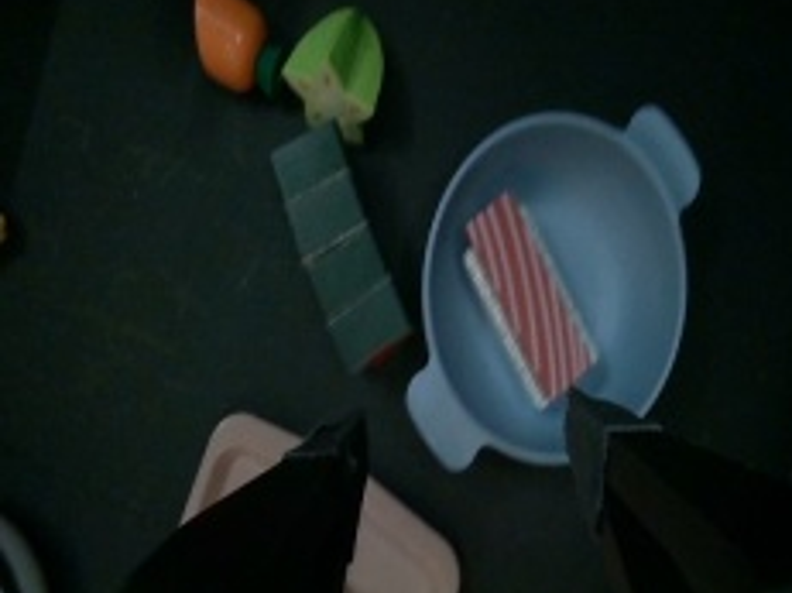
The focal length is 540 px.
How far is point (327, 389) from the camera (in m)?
0.300
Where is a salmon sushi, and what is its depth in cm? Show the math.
Pixel: (529, 293)
Opposite edges: (491, 316), (559, 282)
Size in the image = sqrt((559 - 491)^2 + (316 - 282)^2) = 76 px
True size ≈ 3.5 cm
Distance = focal length * true size / size in the image = 540 * 3.5 / 76 = 24.9 cm
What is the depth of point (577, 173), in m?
0.276
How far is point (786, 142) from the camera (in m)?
0.292
